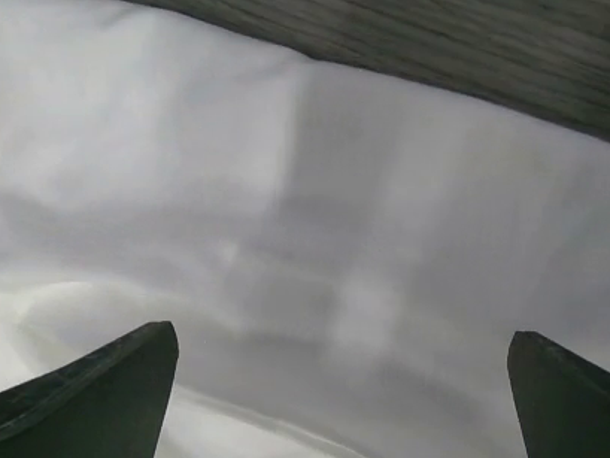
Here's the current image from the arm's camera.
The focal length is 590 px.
Which one is more distant from the lens: the spot at pixel (91, 242) or the spot at pixel (470, 281)?
=> the spot at pixel (91, 242)
How far does the camera sit from the spot at pixel (309, 158)?
=> about 6.8 inches
Between the spot at pixel (172, 194) and the spot at pixel (12, 421), which is at greater depth?
=> the spot at pixel (172, 194)
Estimate how far from the lens the spot at pixel (145, 291) is.
=> about 8.4 inches
Distance from the spot at pixel (172, 194) to the spot at pixel (145, 291)?
=> about 1.5 inches
Quick one: depth of the spot at pixel (240, 360)?
=> about 7.7 inches
